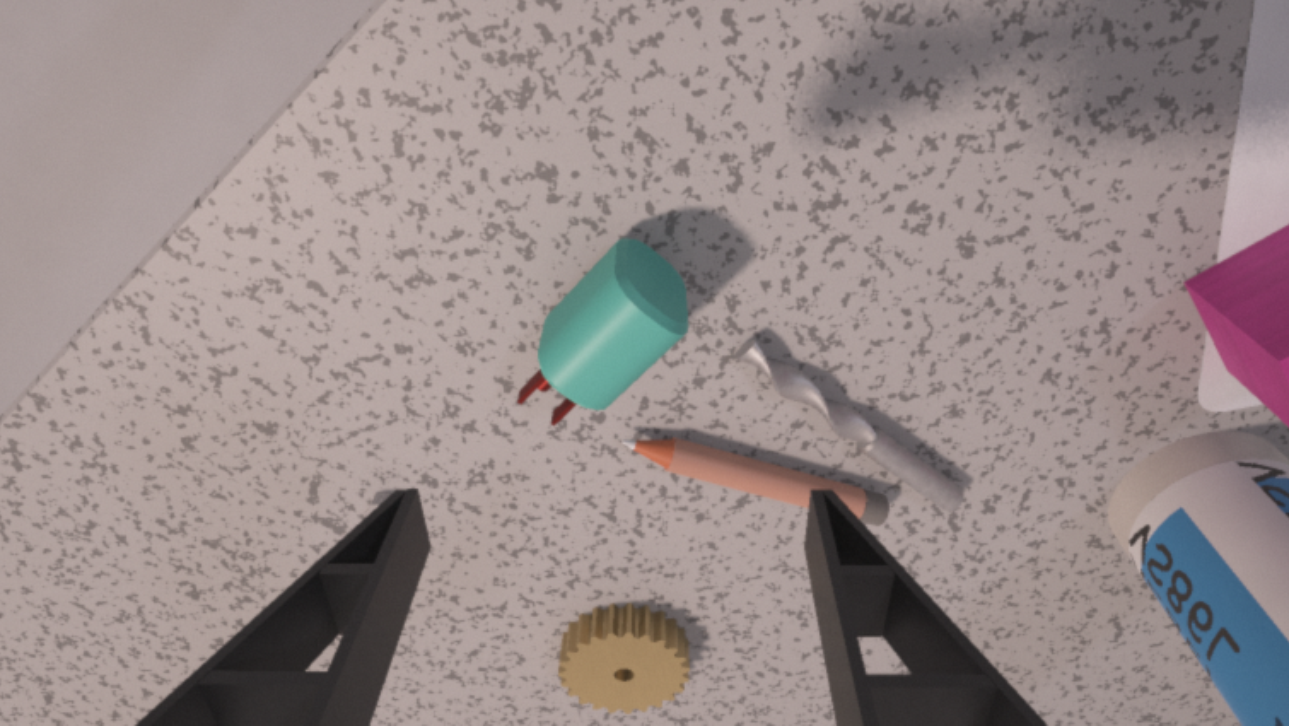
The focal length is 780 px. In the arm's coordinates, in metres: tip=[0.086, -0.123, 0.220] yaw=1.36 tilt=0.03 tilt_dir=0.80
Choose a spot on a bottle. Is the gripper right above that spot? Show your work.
Bottle: at (1260, 579)
Spot straight below the gripper: (630, 215)
Error right in the image ≈ 0.188 m
Error up in the image ≈ -0.097 m
Image right, in the arm's axes = (cos(yaw), sin(yaw)) = (cos(1.36), sin(1.36)) = (0.209, 0.978)
Image up, in the arm's axes = (-sin(yaw), cos(yaw)) = (-0.978, 0.209)
Move = error right × image right + error up × image up = 0.188 × (0.209, 0.978) + (-0.097) × (-0.978, 0.209) = (0.134, 0.164) m
New position = tip + move = (0.086, -0.123) + (0.134, 0.164) = (0.220, 0.041) m
Distance to move = √(0.134² + 0.164²) = 0.212 m
Lined up (within 0.02 m)? 0.212 ≥ 0.02, so no
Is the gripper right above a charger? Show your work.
Charger: at (610, 328)
Spot straight below the gripper: (630, 215)
Error right in the image ≈ -0.005 m
Error up in the image ≈ -0.016 m
Image right, in the arm's axes = (cos(yaw), sin(yaw)) = (cos(1.36), sin(1.36)) = (0.209, 0.978)
Image up, in the arm's axes = (-sin(yaw), cos(yaw)) = (-0.978, 0.209)
Move = error right × image right + error up × image up = -0.005 × (0.209, 0.978) + (-0.016) × (-0.978, 0.209) = (0.015, -0.008) m
New position = tip + move = (0.086, -0.123) + (0.015, -0.008) = (0.101, -0.131) m
Distance to move = √(0.015² + (-0.008)²) = 0.017 m
Lined up (within 0.02 m)? 0.017 < 0.02, so yes
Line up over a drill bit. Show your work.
Drill bit: at (857, 429)
Spot straight below the gripper: (630, 215)
Error right in the image ≈ 0.076 m
Error up in the image ≈ -0.078 m
Image right, in the arm's axes = (cos(yaw), sin(yaw)) = (cos(1.36), sin(1.36)) = (0.209, 0.978)
Image up, in the arm's axes = (-sin(yaw), cos(yaw)) = (-0.978, 0.209)
Move = error right × image right + error up × image up = 0.076 × (0.209, 0.978) + (-0.078) × (-0.978, 0.209) = (0.092, 0.058) m
New position = tip + move = (0.086, -0.123) + (0.092, 0.058) = (0.178, -0.065) m
Distance to move = √(0.092² + 0.058²) = 0.109 m
Lined up to begin with (within 0.02 m)? 0.109 ≥ 0.02, so no
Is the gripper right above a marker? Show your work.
Marker: at (757, 475)
Spot straight below the gripper: (630, 215)
Error right in the image ≈ 0.042 m
Error up in the image ≈ -0.095 m
Image right, in the arm's axes = (cos(yaw), sin(yaw)) = (cos(1.36), sin(1.36)) = (0.209, 0.978)
Image up, in the arm's axes = (-sin(yaw), cos(yaw)) = (-0.978, 0.209)
Move = error right × image right + error up × image up = 0.042 × (0.209, 0.978) + (-0.095) × (-0.978, 0.209) = (0.102, 0.021) m
New position = tip + move = (0.086, -0.123) + (0.102, 0.021) = (0.188, -0.102) m
Distance to move = √(0.102² + 0.021²) = 0.104 m
Lined up (within 0.02 m)? 0.104 ≥ 0.02, so no
